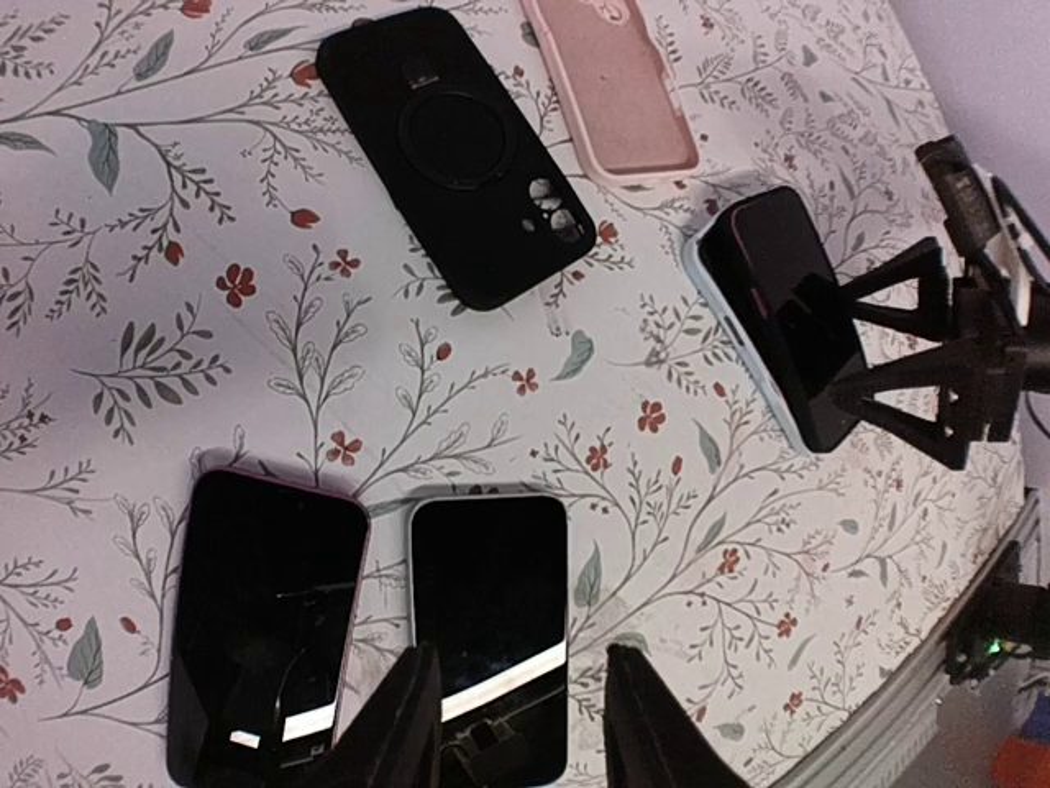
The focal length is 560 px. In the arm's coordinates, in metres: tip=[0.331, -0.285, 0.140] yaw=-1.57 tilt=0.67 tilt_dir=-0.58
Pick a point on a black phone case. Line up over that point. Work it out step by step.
Black phone case: at (471, 179)
Where the gripper would land: (391, 545)
Error right in the picture ≈ 0.029 m
Error up in the picture ≈ 0.154 m
Picture right, in the arm's axes = (cos(yaw), sin(yaw)) = (cos(-1.57), sin(-1.57)) = (0.001, -1.000)
Picture up, in the arm's axes = (-sin(yaw), cos(yaw)) = (1.000, 0.001)
Move = error right * picture right + error up * picture up = 0.029 * (0.001, -1.000) + 0.154 * (1.000, 0.001) = (0.154, -0.029) m
Target = tip + move = (0.331, -0.285) + (0.154, -0.029) = (0.485, -0.314) m
Length of the move = sqrt(0.154^2 + (-0.029)^2) = 0.157 m
Lined up before moving (within 0.02 m)? 0.157 >= 0.02, so no
